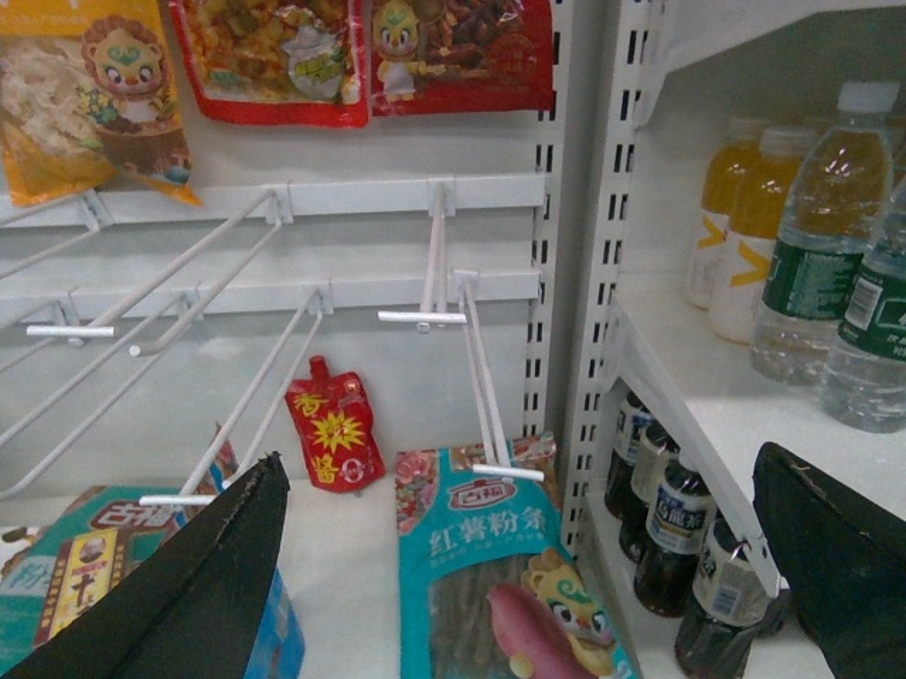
Approach-axis distance from fingertips to the green label seen at (810, 283), please. Answer in centimeters. Just the number.
30.6
Say whether the green label seen at (810, 283) is left of the gripper.
Nope
